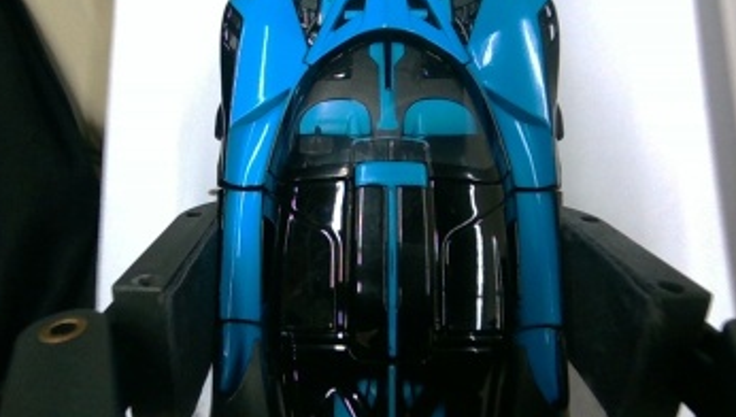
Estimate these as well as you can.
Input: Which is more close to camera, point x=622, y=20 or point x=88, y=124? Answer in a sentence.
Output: In this photo, of point x=622, y=20 and point x=88, y=124, the one closer to the camera is point x=622, y=20.
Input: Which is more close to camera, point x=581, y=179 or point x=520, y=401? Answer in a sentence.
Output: In this photo, of point x=581, y=179 and point x=520, y=401, the one closer to the camera is point x=520, y=401.
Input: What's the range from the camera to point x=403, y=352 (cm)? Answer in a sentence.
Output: The range from the camera to point x=403, y=352 is 7.4 cm.
